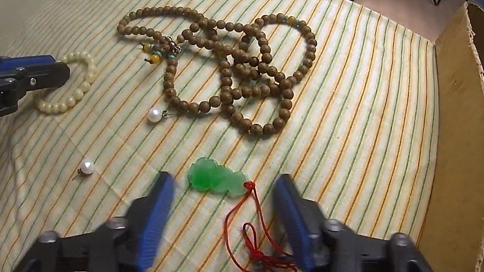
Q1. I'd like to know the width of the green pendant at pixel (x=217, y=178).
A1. 0.016 m

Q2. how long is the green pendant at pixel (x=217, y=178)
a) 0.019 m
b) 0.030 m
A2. b)

